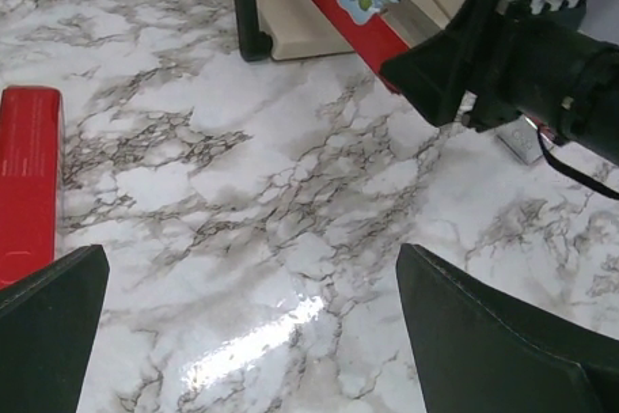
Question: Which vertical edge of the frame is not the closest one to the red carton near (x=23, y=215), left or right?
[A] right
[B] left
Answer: A

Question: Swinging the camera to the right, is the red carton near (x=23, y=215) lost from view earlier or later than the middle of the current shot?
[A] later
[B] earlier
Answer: B

